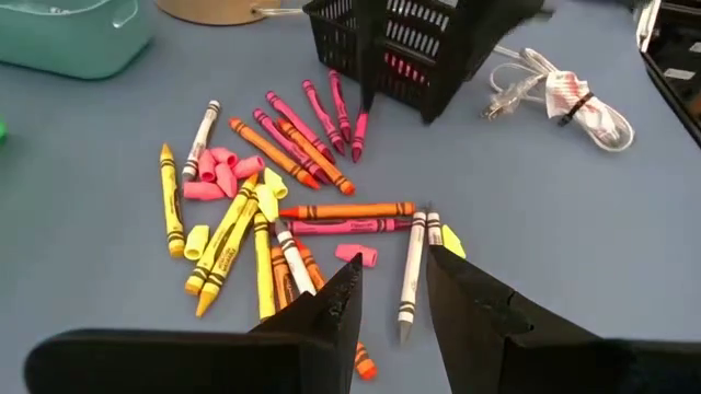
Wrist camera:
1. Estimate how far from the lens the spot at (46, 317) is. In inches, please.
The depth is 7.1 in.
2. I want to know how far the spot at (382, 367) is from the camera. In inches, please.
7.4 in or so.
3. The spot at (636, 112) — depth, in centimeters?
36.9 cm or so.
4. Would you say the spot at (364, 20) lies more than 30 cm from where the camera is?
No.
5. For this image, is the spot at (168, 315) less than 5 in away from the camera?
No.
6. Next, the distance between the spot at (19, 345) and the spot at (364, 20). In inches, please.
About 9.1 in, straight-line.
